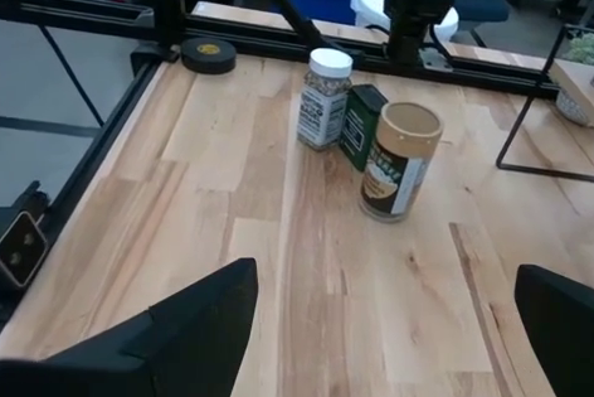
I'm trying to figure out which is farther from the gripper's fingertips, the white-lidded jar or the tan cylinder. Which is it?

the white-lidded jar

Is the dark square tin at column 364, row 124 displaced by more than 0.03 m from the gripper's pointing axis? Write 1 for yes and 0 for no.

0

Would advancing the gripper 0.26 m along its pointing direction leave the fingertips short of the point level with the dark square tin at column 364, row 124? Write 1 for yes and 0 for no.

1

